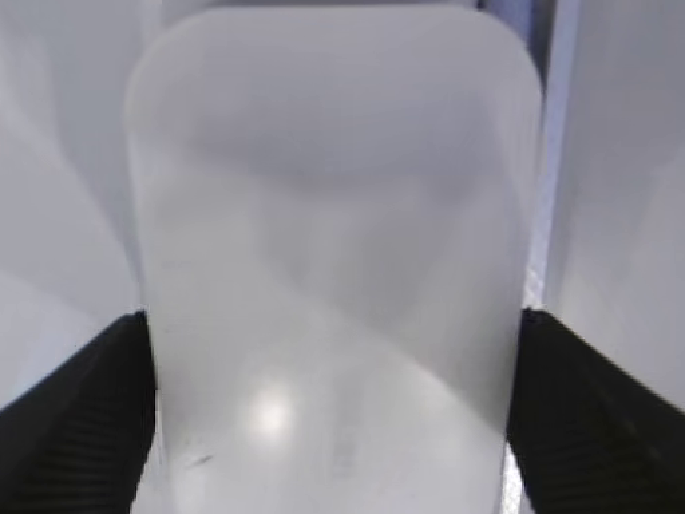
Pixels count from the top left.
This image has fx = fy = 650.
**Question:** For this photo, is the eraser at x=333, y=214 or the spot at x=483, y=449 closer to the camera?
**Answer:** The eraser at x=333, y=214, by the look of it.

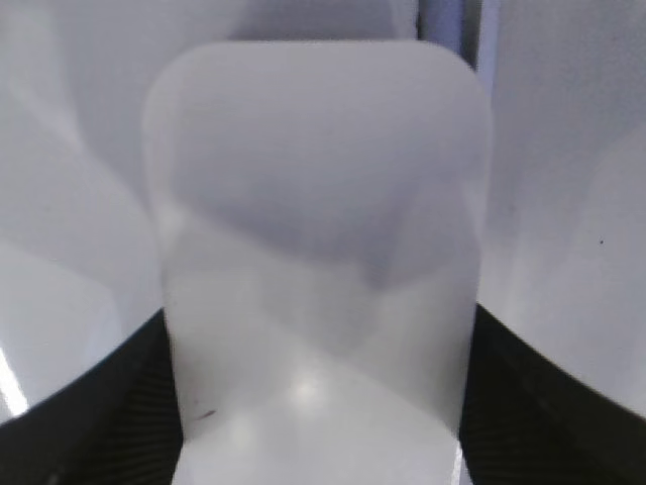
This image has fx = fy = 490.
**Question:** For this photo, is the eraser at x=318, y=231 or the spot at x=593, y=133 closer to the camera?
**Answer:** The eraser at x=318, y=231, by the look of it.

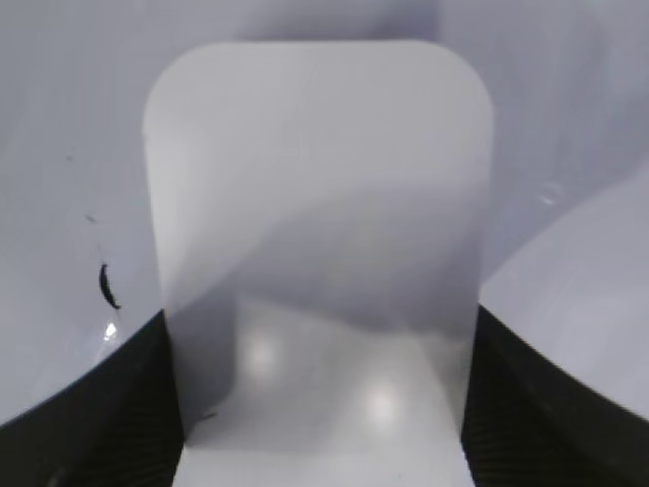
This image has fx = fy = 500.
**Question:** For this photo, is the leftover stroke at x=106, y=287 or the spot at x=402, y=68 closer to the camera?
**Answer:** The spot at x=402, y=68, by the look of it.

